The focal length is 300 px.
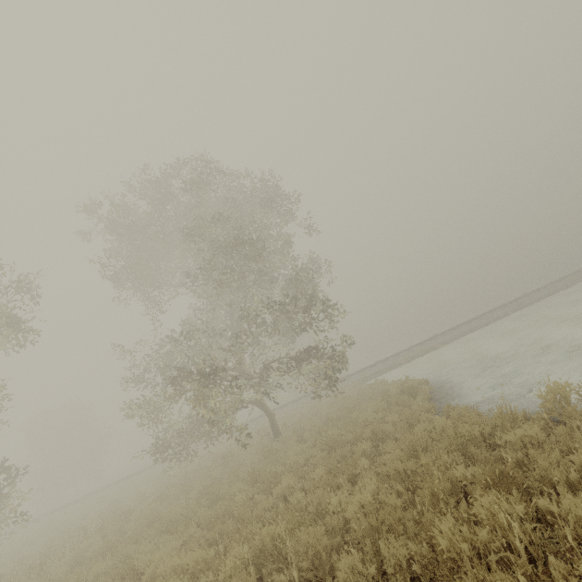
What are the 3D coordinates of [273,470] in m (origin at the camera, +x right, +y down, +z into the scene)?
(-0.53, 5.51, 9.06)

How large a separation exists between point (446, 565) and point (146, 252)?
58.2 ft

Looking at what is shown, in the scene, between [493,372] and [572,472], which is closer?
[572,472]

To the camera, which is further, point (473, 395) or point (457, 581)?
point (473, 395)

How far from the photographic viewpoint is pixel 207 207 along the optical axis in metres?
15.7

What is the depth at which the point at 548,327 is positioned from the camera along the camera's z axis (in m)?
16.6

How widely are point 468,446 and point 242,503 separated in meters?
5.46

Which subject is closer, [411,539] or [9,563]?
[411,539]

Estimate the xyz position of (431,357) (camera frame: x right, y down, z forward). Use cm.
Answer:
(1233, 581, 2591)

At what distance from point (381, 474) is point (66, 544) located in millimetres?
13081

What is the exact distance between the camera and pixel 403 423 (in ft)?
26.9

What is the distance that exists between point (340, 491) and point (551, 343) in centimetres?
1203

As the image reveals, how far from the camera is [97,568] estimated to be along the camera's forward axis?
24.7 ft

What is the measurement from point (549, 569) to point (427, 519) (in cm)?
121

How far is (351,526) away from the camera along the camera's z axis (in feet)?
16.0

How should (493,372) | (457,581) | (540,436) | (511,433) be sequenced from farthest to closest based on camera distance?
(493,372) → (511,433) → (540,436) → (457,581)

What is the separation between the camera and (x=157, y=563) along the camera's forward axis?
6522 millimetres

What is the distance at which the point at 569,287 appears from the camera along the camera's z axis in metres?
29.4

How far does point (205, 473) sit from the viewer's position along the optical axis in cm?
1459

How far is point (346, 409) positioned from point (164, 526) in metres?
8.37

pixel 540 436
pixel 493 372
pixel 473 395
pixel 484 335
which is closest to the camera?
pixel 540 436

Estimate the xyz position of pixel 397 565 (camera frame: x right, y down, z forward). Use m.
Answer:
(1.35, 3.50, 3.76)
